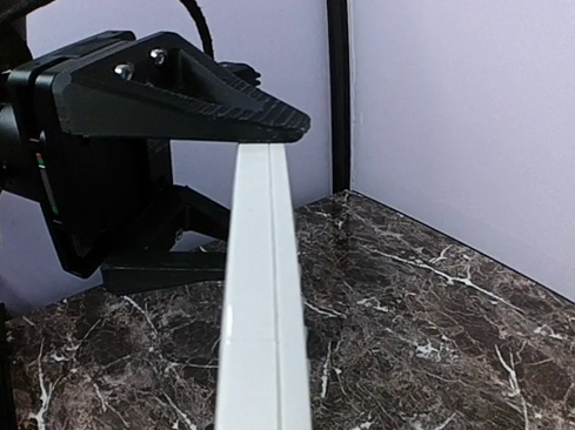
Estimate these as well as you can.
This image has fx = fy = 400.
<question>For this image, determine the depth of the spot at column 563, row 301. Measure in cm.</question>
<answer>The depth is 49.8 centimetres.</answer>
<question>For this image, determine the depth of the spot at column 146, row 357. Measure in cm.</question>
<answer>The depth is 45.1 centimetres.</answer>
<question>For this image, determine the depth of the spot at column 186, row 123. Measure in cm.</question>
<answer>The depth is 12.0 centimetres.</answer>
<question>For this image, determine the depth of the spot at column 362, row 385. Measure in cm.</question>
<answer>The depth is 40.7 centimetres.</answer>
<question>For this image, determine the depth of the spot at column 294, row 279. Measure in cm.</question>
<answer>The depth is 7.9 centimetres.</answer>
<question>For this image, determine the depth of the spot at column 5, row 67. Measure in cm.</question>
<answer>The depth is 15.7 centimetres.</answer>
